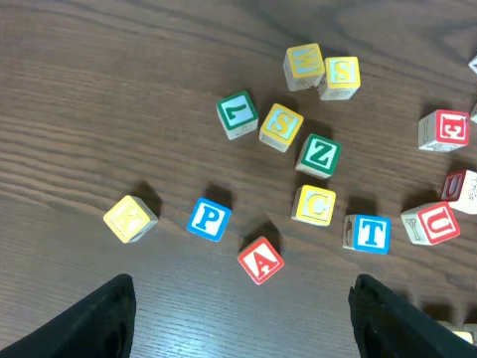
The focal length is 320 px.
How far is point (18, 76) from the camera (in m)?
0.328
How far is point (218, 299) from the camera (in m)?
0.295
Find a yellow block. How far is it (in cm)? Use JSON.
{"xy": [304, 55], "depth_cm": 29.7}
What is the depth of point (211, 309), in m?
0.294
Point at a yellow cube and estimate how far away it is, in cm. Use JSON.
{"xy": [313, 207], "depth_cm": 27.8}
